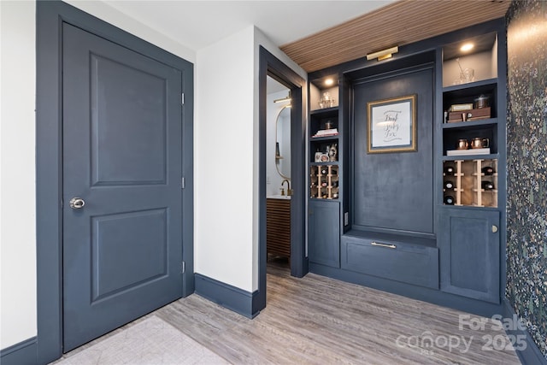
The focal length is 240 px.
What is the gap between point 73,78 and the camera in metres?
1.60

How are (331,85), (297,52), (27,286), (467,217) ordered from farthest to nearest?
(331,85)
(297,52)
(467,217)
(27,286)

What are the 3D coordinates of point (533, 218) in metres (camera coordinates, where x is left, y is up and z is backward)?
(-1.51, -0.21, -1.38)

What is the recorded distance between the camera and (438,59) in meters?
2.15

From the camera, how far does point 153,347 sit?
5.28 feet

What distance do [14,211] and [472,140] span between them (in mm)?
3455

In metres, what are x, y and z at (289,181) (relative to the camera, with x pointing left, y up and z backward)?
(-0.24, 0.01, -3.68)

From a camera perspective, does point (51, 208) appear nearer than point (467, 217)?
Yes

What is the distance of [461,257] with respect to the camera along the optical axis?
80.5 inches

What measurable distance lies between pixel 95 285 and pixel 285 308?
150 cm

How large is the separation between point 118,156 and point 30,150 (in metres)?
0.49

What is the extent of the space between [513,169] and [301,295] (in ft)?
6.55

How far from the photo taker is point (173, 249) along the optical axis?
221cm

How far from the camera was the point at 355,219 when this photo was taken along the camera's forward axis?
289cm

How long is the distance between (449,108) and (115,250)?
10.6 ft

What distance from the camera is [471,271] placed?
2.00m

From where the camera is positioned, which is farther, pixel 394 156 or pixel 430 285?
pixel 394 156

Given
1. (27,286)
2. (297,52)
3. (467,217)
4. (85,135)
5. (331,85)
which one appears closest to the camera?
(27,286)

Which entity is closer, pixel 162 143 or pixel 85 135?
pixel 85 135

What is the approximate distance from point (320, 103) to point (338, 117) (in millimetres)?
272

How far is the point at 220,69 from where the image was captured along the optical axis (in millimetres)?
2193

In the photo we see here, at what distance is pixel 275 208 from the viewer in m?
3.13

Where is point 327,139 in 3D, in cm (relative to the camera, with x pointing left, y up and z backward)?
(-66, 52, -288)
